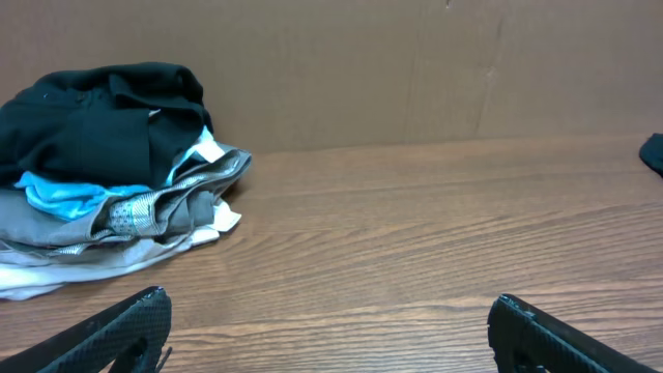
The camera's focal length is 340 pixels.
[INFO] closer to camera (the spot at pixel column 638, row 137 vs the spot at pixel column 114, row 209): the spot at pixel column 114, row 209
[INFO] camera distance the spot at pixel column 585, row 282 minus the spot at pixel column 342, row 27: -186 mm
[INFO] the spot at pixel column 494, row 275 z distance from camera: 340 mm
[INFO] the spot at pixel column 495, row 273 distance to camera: 343 mm
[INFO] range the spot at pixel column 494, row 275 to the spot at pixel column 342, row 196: 218 mm
